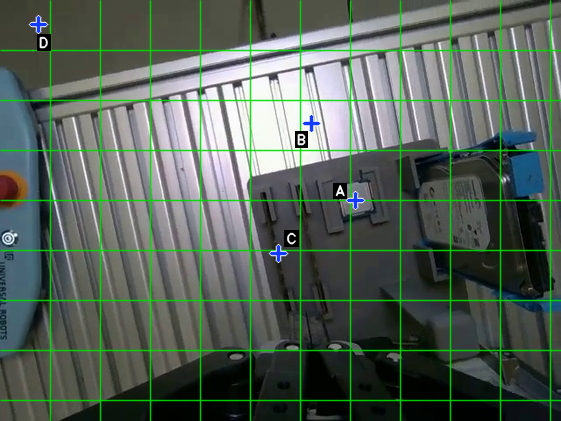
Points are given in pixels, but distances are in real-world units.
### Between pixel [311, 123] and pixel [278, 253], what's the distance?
About 0.144 meters

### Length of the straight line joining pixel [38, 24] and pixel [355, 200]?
About 1.269 meters

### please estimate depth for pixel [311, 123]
About 0.371 meters

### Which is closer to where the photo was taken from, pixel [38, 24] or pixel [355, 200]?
Pixel [355, 200]

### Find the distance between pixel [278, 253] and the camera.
About 0.367 meters

